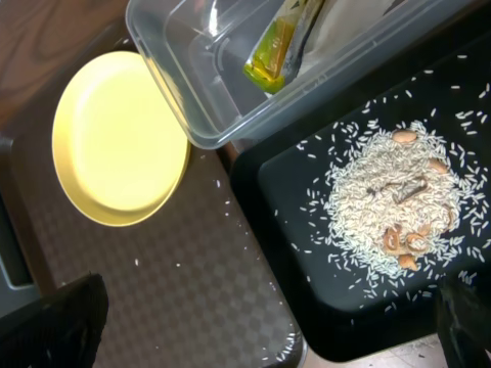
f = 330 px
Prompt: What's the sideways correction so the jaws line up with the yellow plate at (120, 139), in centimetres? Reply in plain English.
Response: For the fingers to line up with the yellow plate at (120, 139), the hand should shift 16.6cm left.

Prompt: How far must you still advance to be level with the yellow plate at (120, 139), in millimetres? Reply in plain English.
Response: Ignoring sideways offset, the yellow plate at (120, 139) is ahead of the fingertips along the gripper's pointing direction by 285mm.

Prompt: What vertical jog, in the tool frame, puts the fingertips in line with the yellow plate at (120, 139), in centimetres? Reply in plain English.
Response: The up/down offset of the yellow plate at (120, 139) from the tool axis, in the end effector's frame, is 3.9cm down.

